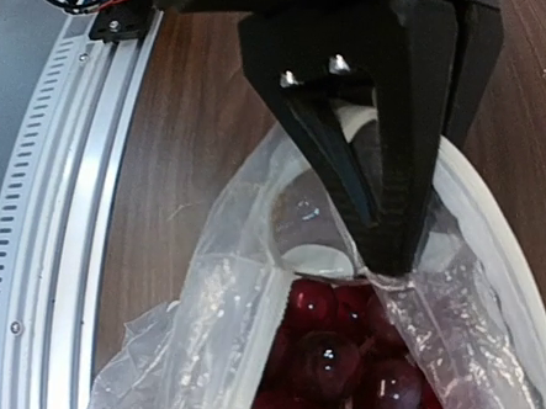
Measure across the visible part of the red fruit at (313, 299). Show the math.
Real size: about 1.7 cm
Edge pixels: (307, 330), (317, 280)
Size in pixels = sqrt((317 - 307)^2 + (330 - 280)^2) = 51 px
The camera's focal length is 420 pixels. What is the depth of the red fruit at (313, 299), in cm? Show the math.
Distance = focal length * real size / size in pixels = 420 * 1.7 / 51 = 14.0 cm
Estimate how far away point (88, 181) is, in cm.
31.4
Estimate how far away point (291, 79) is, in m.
0.108
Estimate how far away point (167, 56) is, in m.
0.360
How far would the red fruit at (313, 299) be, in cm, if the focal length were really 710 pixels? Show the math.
Distance = focal length * real size / size in pixels = 710 * 1.7 / 51 = 23.7 cm
